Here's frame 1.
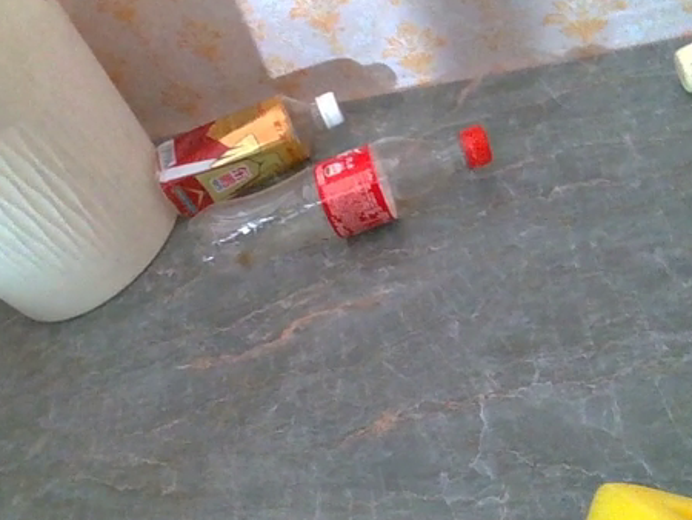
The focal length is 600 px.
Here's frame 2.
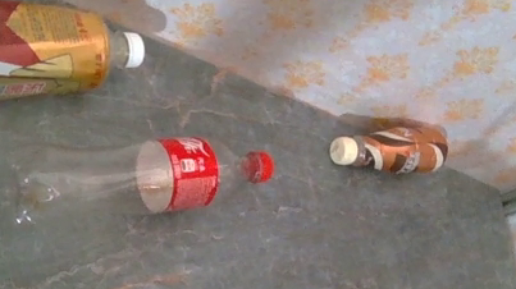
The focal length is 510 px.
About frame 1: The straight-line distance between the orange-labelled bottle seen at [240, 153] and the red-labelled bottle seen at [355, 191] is 14.9 centimetres.
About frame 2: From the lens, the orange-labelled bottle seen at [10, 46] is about 35.8 centimetres away.
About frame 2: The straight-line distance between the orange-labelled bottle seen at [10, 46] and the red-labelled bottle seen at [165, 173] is 14.4 centimetres.
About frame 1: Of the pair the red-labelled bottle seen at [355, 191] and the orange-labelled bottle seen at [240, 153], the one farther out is the orange-labelled bottle.
